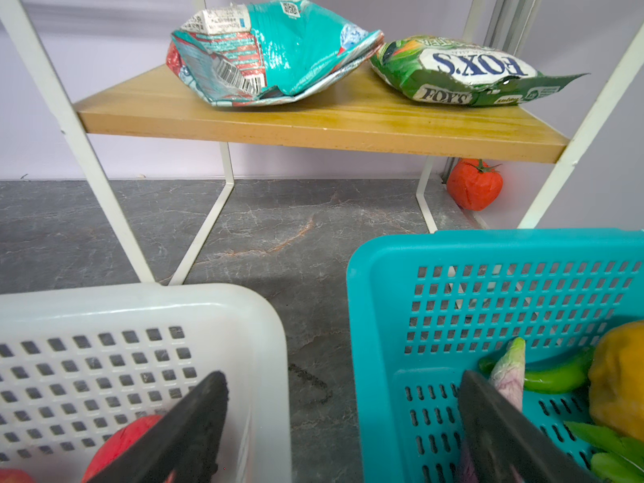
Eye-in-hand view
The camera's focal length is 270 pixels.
By what amount is pixel (x=43, y=156) deeper than pixel (x=350, y=102) in cm? 24.6 cm.
The white basket @ (x=119, y=301) is how far from pixel (x=635, y=188) in cm? 40.0 cm.
camera to the white basket @ (x=119, y=301) distance pls
In cm, please. 13.8 cm.
Do you think pixel (x=635, y=188) or pixel (x=214, y=155) is closer to the camera? Pixel (x=635, y=188).
Calculate the distance from pixel (x=228, y=357) to pixel (x=631, y=374). In cm, please. 23.9 cm.
Check the photo: how much farther is pixel (x=513, y=310) than pixel (x=228, y=357) in cm? 4.7 cm.
Estimate the distance that separates pixel (x=513, y=310) and pixel (x=350, y=102). In cm, please. 18.4 cm.
